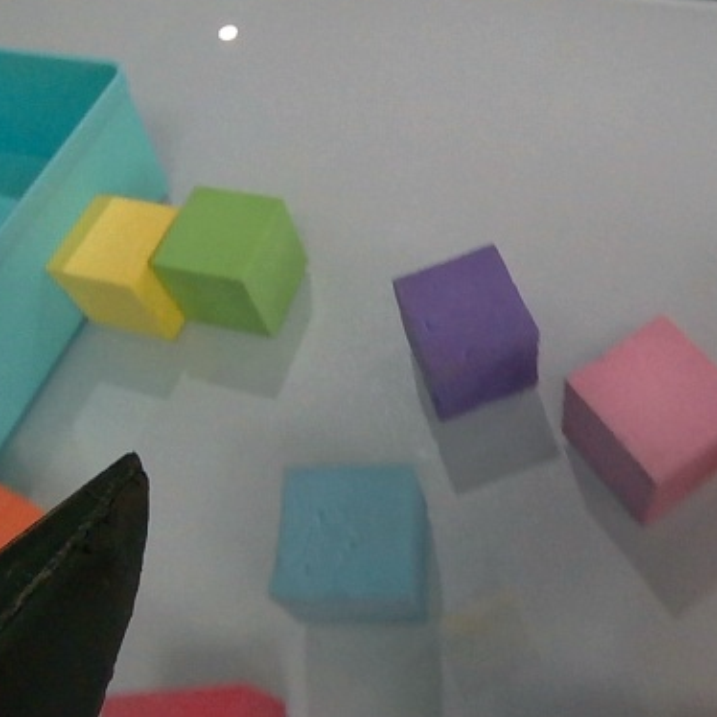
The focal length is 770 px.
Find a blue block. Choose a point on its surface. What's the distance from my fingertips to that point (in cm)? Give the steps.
Where the fingertips would meet: pixel (461, 489), depth: about 10.0 cm
Blue block: pixel (351, 543), depth: about 32.9 cm
Forward = object depth - fingertip depth = 32.9 - 10.0 = 22.9 cm
Right of the fingertips: about -2.9 cm
Down from the fingertips: about 7.5 cm
Distance = sqrt(forward^2 + right^2 + down^2) = sqrt(22.9^2 + (-2.9)^2 + 7.5^2) = 24.3 cm
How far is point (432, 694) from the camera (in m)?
0.35
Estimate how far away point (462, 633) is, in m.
0.36
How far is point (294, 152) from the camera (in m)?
0.56
